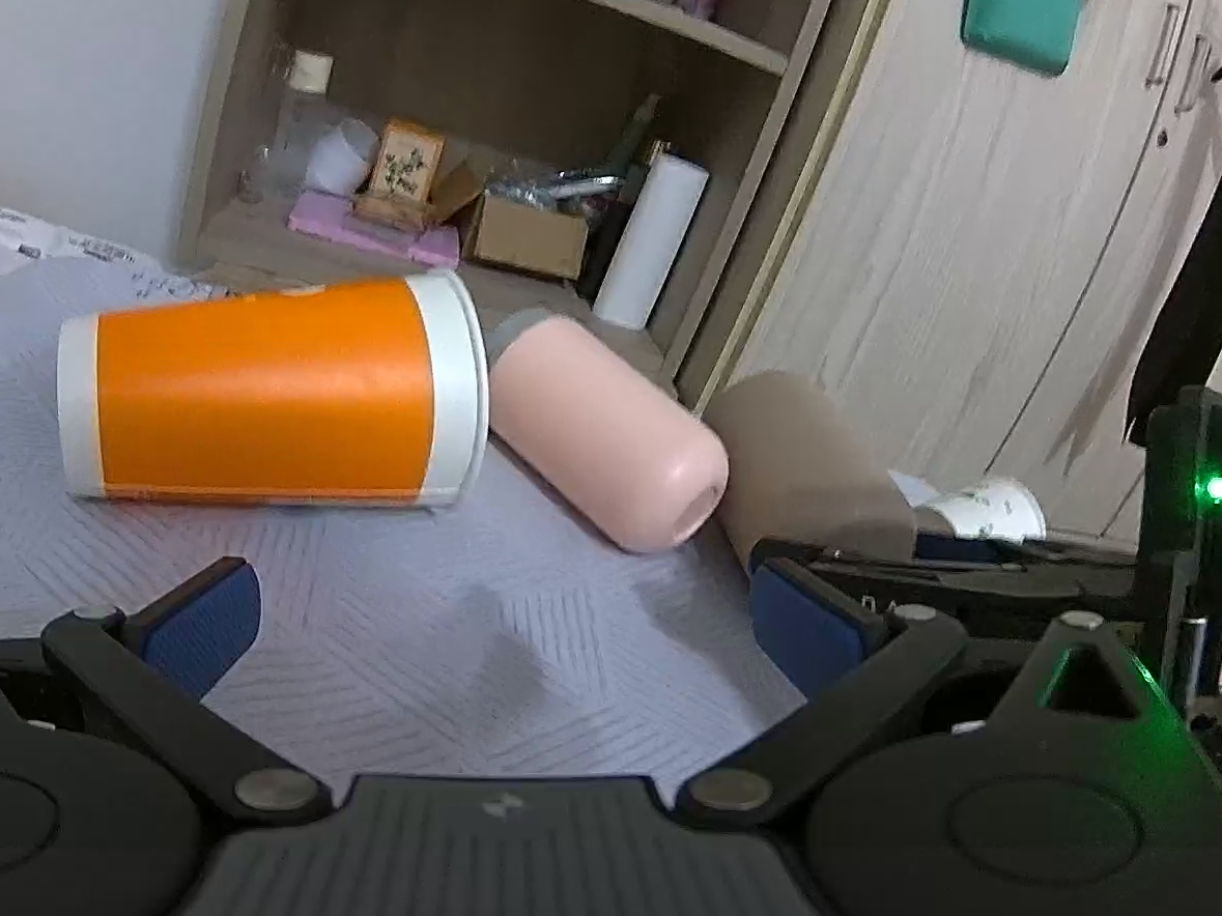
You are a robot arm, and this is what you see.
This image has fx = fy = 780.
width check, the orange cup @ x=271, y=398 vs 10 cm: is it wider no
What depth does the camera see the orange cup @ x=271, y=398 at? ~230 mm
